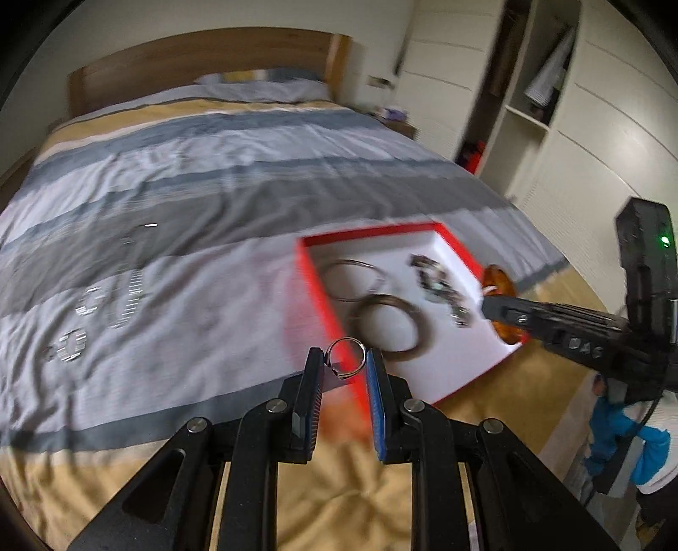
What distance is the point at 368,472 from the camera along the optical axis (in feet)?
0.55

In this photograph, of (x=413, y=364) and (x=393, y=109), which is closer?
(x=413, y=364)

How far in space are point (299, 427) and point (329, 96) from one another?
1.61m

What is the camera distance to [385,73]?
1472mm

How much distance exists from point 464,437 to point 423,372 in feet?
0.59

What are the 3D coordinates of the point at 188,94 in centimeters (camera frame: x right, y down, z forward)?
(-76.3, -94.9, 83.3)

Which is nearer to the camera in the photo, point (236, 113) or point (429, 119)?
point (236, 113)

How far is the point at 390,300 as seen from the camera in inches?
11.10

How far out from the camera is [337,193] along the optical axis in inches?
16.69

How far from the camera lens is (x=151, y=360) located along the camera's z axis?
7.18 inches

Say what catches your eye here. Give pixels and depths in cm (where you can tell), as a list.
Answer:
- red box (316,282): 24.0 cm
- small silver ring (346,358)
- beaded bracelet (441,286)

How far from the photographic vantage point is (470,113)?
45.43 inches

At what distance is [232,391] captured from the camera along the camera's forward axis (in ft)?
0.61

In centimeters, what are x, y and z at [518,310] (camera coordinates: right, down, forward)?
(12.2, 1.6, 15.3)

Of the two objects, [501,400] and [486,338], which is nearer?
[501,400]

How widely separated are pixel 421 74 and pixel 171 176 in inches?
71.24

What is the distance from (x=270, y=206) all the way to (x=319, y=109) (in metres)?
0.97

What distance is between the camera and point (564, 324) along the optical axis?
4.13 inches
